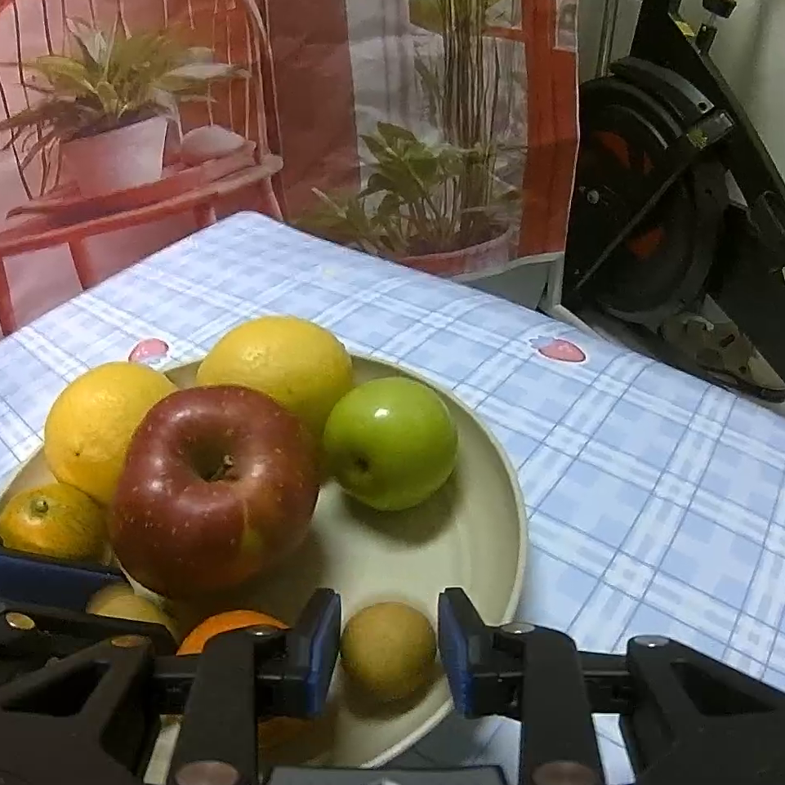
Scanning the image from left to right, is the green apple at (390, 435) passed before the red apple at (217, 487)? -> no
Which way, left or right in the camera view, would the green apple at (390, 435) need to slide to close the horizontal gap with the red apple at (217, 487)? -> left
